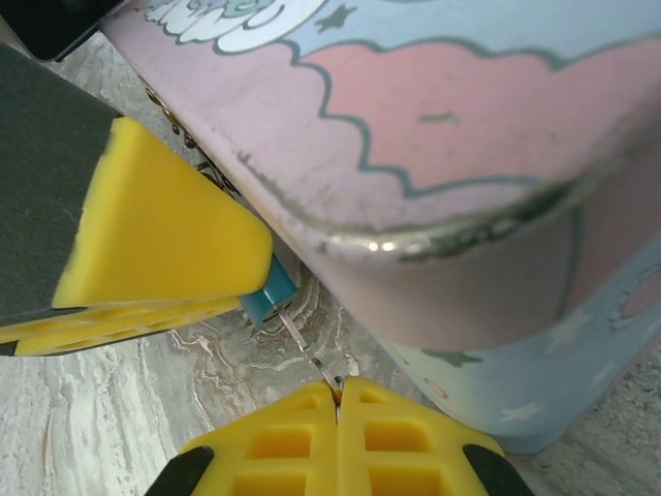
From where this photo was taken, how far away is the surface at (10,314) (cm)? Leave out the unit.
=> 6.0
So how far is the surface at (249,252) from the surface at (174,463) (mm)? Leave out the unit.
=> 41
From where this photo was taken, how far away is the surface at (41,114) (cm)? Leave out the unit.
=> 6.8
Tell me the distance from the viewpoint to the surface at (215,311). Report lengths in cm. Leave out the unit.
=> 11.6
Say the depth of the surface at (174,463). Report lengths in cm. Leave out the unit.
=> 6.0
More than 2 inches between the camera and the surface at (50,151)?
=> yes
